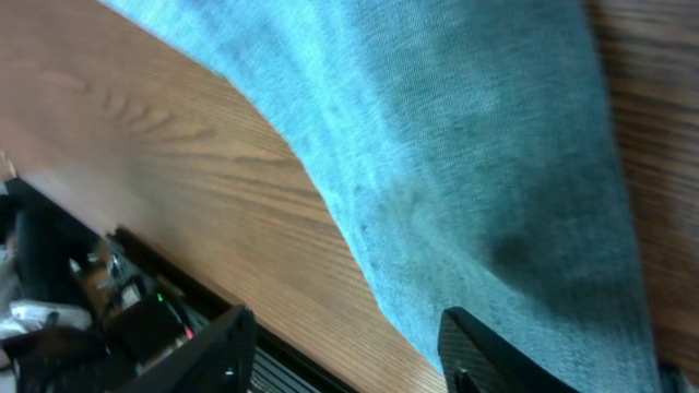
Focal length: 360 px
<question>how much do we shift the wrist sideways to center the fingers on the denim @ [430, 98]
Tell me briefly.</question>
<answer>Around 3.1 cm right.</answer>
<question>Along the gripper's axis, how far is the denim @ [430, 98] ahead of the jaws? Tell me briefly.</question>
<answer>The denim @ [430, 98] is 6.5 cm ahead.</answer>
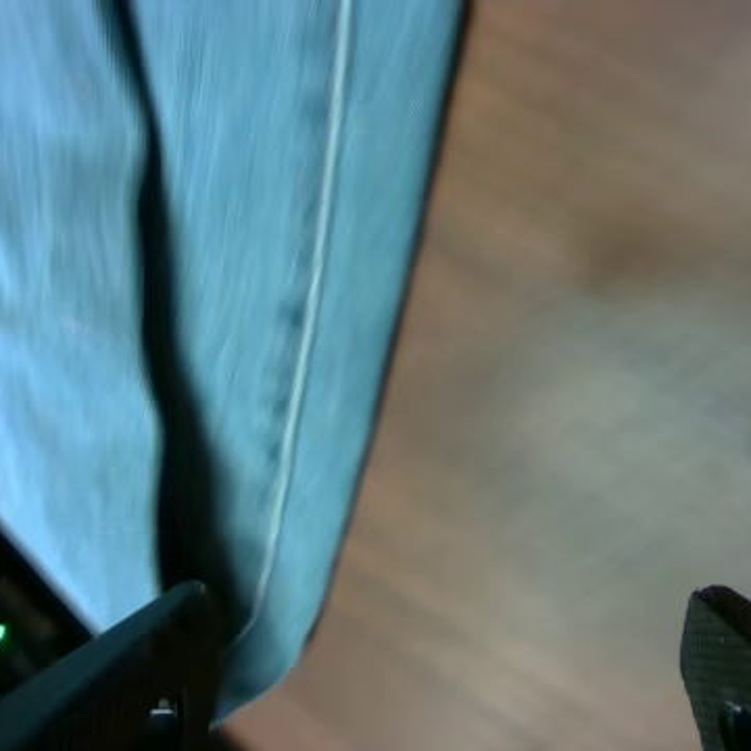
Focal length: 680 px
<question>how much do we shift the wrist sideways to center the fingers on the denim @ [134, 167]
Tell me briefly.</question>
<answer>Around 7.7 cm left.</answer>
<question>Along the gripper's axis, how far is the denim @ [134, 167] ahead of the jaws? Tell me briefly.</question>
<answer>The denim @ [134, 167] is 9.6 cm ahead.</answer>
